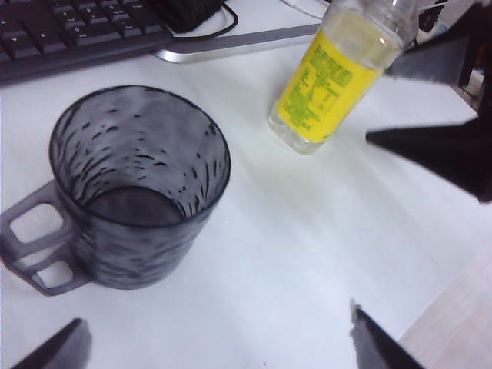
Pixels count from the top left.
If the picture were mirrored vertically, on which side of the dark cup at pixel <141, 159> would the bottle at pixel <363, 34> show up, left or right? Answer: right
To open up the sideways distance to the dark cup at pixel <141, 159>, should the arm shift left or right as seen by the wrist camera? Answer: right
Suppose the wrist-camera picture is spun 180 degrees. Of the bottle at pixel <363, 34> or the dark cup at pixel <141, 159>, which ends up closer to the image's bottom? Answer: the bottle
